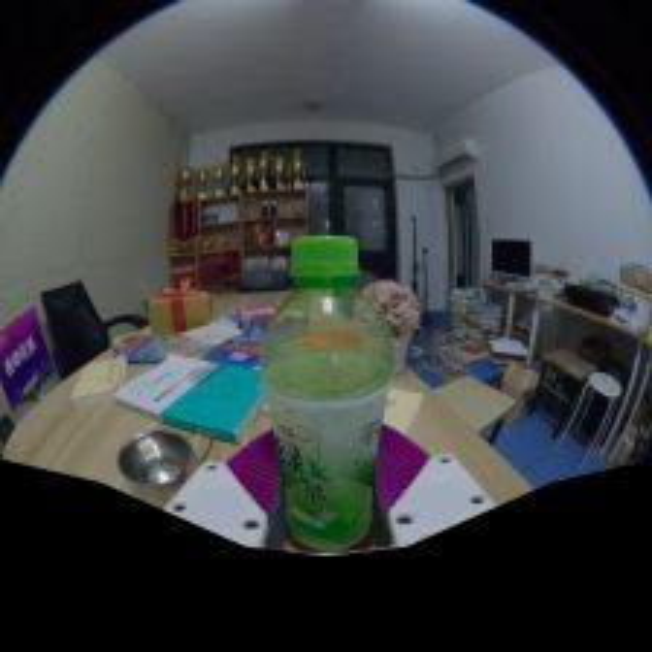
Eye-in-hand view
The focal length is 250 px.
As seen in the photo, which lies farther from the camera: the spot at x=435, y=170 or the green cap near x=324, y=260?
the spot at x=435, y=170

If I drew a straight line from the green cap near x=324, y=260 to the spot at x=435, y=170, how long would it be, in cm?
~423.7 cm

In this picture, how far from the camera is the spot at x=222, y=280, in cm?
~300.4 cm

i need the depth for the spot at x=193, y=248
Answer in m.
~2.832 m

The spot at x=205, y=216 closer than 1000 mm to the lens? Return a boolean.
false

